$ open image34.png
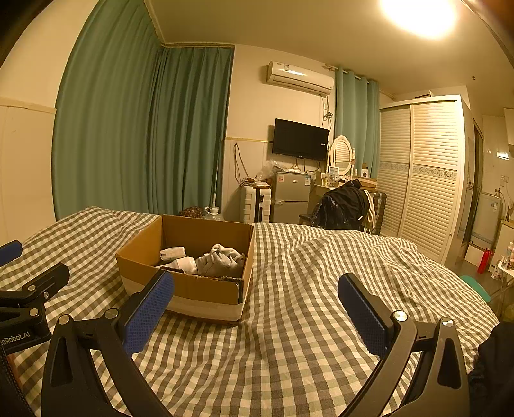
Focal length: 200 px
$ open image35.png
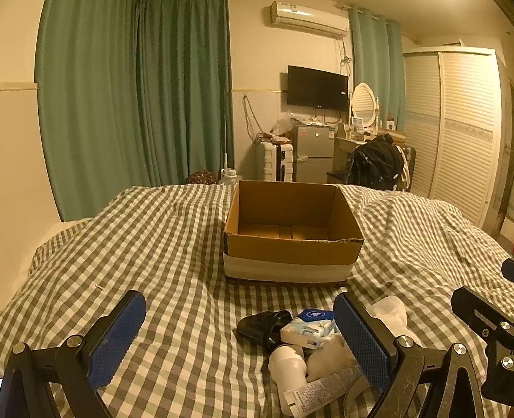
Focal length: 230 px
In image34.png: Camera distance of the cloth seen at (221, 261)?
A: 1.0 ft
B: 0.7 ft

A

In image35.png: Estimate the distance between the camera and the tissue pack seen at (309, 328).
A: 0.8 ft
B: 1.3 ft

A

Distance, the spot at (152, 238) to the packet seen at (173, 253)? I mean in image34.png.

0.2 ft

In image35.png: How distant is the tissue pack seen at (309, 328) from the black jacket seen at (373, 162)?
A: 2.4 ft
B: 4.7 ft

B

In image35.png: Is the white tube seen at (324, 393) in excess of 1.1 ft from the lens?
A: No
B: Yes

A

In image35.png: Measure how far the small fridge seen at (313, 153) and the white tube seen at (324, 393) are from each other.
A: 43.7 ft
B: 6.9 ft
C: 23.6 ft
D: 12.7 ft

B

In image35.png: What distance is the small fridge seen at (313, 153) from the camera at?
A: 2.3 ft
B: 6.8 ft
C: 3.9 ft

B

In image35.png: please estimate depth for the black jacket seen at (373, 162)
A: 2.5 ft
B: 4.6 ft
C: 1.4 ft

B

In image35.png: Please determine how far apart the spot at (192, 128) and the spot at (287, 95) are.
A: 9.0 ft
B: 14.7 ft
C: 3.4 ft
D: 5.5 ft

C

